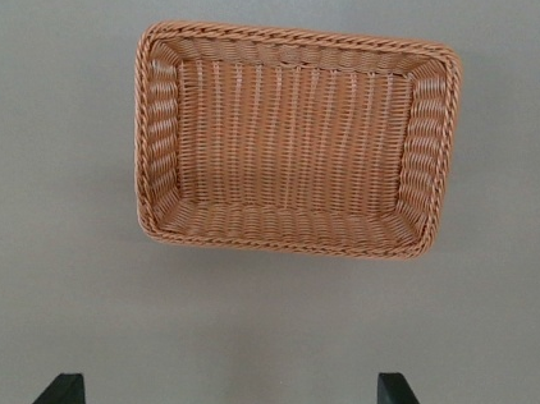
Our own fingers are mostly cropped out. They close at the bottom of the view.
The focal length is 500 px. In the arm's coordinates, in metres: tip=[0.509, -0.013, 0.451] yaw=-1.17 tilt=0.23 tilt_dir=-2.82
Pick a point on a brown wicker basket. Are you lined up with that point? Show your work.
Brown wicker basket: pixel (297, 37)
Spot straight below the gripper: (260, 133)
Gap right in the picture ~ 0.042 m
Gap up in the picture ~ 0.109 m
Picture right, in the arm's axes = (cos(yaw), sin(yaw)) = (cos(-1.17), sin(-1.17)) = (0.390, -0.921)
Picture up, in the arm's axes = (-sin(yaw), cos(yaw)) = (0.921, 0.390)
Move = gap right * picture right + gap up * picture up = 0.042 * (0.390, -0.921) + 0.109 * (0.921, 0.390) = (0.117, 0.004) m
Goal = tip + move = (0.509, -0.013) + (0.117, 0.004) = (0.626, -0.009) m
Distance to move = sqrt(0.117**2 + 0.004**2) = 0.117 m
Lined up (within 0.02 m)? 0.117 >= 0.02, so no
